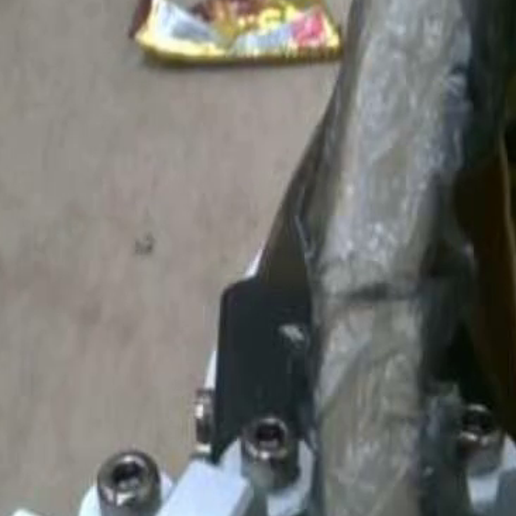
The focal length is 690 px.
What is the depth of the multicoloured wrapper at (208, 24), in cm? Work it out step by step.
True size ~ 18.9 cm
Edge pixels: (132, 32), (330, 13)
Size in the image = sqrt((330 - 132)**2 + (32 - 13)**2) = 199 px
Depth = focal length * true size / size in the image = 690 * 18.9 / 199 = 65.5 cm
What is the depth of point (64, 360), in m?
0.53
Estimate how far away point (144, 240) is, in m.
0.58
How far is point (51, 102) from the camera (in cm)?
67.4
